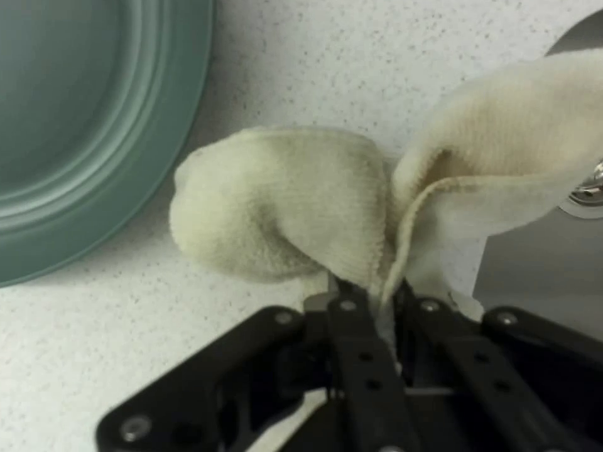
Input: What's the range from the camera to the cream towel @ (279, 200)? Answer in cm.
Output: Approximately 15.1 cm.
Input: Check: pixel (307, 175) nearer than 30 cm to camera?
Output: yes
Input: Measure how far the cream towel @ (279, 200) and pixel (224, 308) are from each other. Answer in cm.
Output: Best guess: 12.6 cm.
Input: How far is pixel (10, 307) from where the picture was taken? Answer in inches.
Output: It's roughly 9.5 in from the lens.
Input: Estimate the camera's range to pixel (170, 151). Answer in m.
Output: The depth is 0.198 m.
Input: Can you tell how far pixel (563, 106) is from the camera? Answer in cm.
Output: 13.9 cm.
